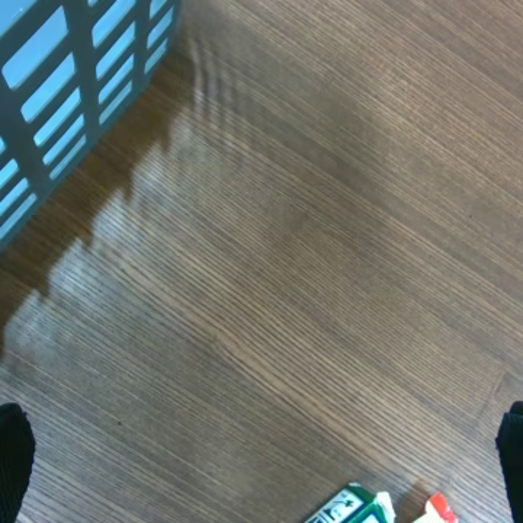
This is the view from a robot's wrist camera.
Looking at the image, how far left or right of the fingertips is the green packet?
right: 44 mm
